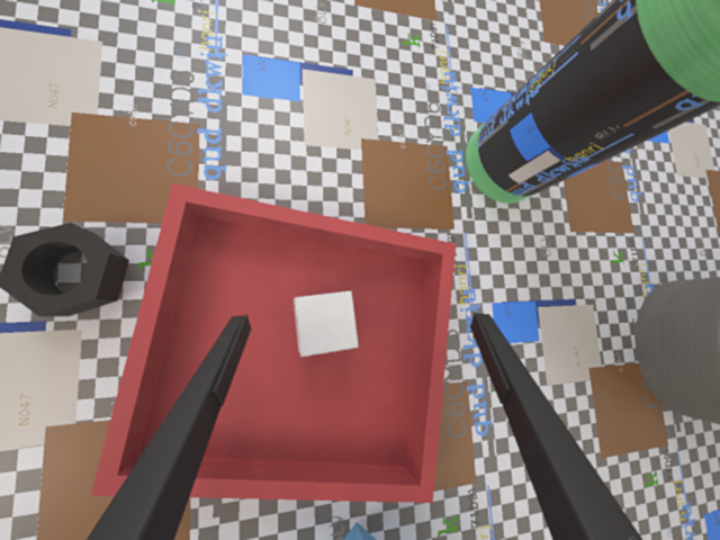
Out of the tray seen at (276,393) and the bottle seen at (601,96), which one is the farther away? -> The tray
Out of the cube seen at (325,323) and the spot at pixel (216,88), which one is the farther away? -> The spot at pixel (216,88)
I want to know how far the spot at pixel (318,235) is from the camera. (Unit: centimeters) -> 18.3 cm
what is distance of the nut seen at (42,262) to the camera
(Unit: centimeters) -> 15.1 cm
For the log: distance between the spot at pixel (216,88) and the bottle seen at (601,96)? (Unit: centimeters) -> 20.5 cm
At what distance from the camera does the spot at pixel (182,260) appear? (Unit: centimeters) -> 16.6 cm
